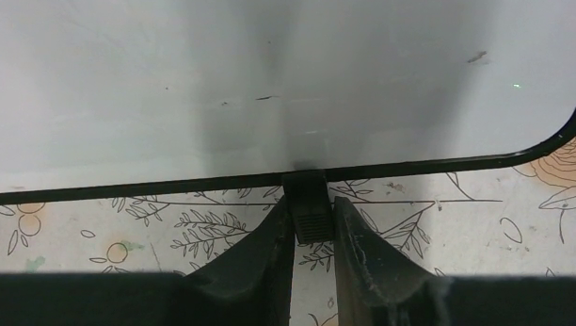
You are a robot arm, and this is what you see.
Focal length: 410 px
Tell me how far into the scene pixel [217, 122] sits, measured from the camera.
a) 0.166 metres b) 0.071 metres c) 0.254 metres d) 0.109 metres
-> d
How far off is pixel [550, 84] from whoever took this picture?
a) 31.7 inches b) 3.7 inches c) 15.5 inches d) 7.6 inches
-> b
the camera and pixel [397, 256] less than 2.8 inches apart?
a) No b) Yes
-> a
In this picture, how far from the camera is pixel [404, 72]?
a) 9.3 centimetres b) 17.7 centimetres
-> a
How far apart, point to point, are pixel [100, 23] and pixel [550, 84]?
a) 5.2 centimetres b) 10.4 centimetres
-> b
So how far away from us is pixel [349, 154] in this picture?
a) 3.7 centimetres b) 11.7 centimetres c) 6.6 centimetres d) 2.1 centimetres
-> b
